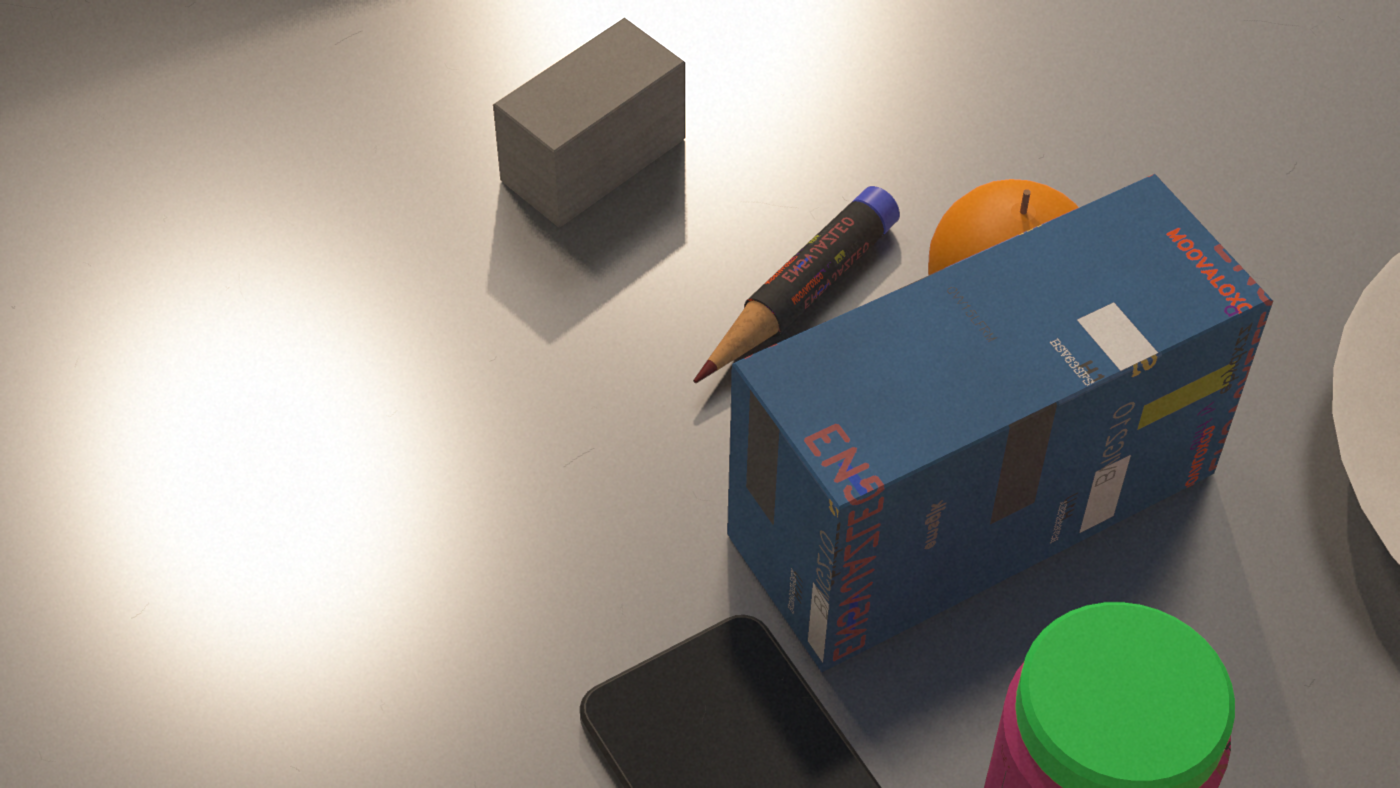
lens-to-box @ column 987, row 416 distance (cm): 65
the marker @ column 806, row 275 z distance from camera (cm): 79
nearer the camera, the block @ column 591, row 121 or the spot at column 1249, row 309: spot at column 1249, row 309
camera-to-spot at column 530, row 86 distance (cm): 81
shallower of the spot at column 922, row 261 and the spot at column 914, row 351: spot at column 914, row 351
